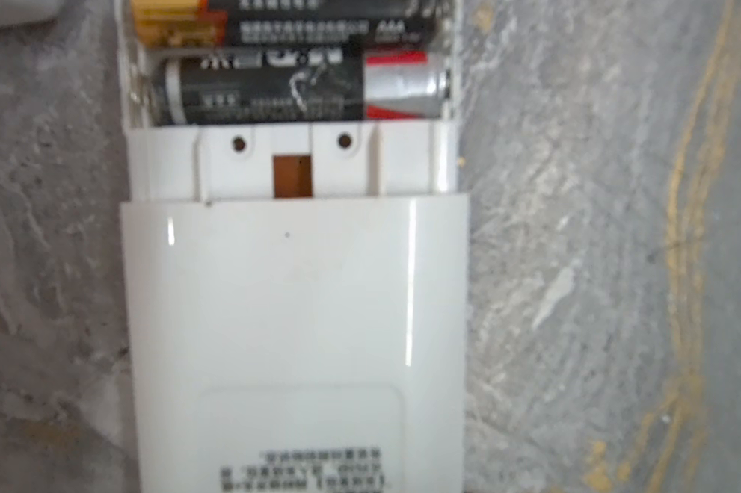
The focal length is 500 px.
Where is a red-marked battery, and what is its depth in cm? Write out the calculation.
Location: (230, 85)
Edge pixels: (152, 88), (448, 81)
Span in the image = √((448 − 152)² + (88 − 81)²) = 296 px
Real span ≈ 4.5 cm
Depth = focal length × real span ÷ span in the image = 500 × 4.5 ÷ 296 = 7.6 cm
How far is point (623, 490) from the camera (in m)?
0.10
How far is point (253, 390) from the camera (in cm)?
7.6
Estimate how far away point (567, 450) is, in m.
0.10
